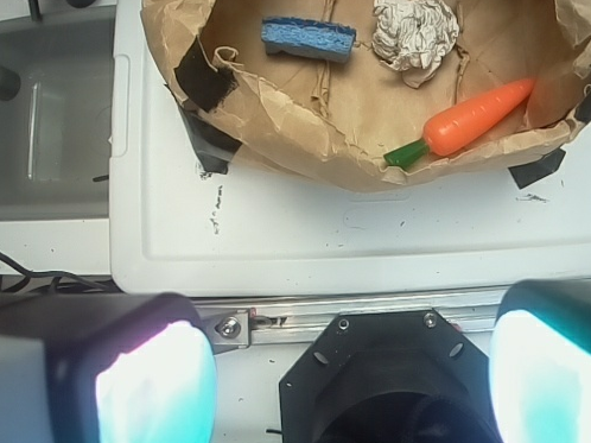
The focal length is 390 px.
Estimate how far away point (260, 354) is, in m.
0.29
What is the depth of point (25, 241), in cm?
32.0
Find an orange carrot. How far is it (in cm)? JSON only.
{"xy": [475, 116], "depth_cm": 27.2}
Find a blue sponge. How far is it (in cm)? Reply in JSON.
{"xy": [310, 39], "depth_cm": 27.2}
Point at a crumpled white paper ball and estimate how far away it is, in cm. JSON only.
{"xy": [415, 31], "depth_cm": 27.3}
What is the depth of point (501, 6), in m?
0.30
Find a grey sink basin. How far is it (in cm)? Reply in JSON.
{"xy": [36, 127], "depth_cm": 38.6}
